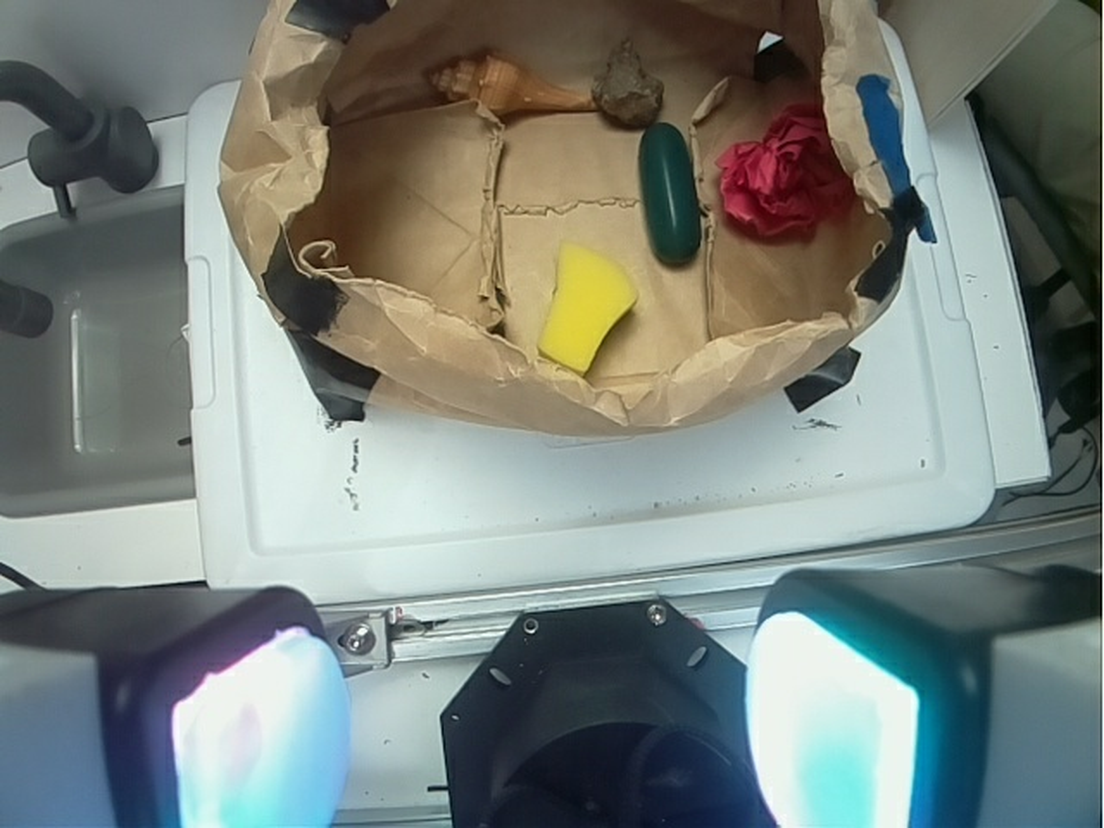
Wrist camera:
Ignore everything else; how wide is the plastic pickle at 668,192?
0.026 metres
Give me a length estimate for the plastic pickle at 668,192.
0.075 metres
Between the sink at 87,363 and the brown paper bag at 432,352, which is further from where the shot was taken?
the sink
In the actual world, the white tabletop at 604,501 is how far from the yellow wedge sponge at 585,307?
0.095 metres
